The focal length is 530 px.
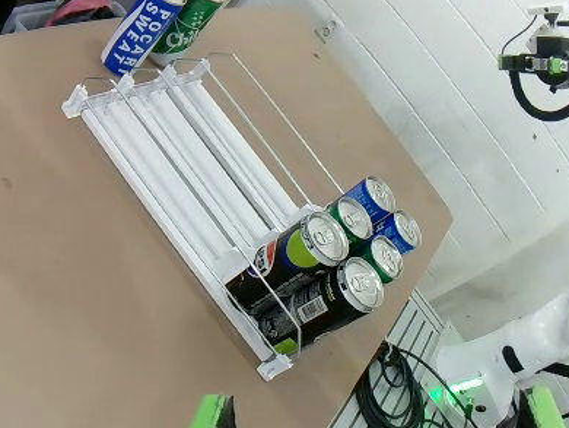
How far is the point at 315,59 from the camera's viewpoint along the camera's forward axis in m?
1.039

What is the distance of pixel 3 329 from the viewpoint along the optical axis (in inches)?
15.42

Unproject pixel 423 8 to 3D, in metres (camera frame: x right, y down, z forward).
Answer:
(0.513, -0.770, 1.827)

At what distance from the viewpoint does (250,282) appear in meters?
0.528

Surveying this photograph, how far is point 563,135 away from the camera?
172.4cm

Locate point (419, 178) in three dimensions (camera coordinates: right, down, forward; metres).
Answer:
(0.282, -0.075, 1.084)

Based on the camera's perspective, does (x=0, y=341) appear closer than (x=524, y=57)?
Yes

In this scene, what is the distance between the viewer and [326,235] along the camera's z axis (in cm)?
49.5

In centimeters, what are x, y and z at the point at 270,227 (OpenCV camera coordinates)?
(-1.8, 1.7, 67.4)

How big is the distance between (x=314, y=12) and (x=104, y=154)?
1699mm

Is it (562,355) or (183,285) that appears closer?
(183,285)

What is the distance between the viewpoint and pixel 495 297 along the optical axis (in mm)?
2088

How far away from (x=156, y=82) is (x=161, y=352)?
1.151 feet

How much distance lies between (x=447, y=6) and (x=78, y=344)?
1.786 metres

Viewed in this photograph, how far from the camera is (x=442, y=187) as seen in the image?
2050 millimetres

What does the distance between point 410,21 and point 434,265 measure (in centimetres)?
101.2

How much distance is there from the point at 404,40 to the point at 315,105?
1.152 meters

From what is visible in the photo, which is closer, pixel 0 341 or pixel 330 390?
pixel 0 341

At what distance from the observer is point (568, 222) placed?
1.813m

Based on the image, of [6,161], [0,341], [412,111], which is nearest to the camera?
[0,341]

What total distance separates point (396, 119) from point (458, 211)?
446 millimetres

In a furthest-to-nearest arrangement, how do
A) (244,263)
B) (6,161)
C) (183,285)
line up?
(244,263)
(183,285)
(6,161)

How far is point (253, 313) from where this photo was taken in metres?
0.556
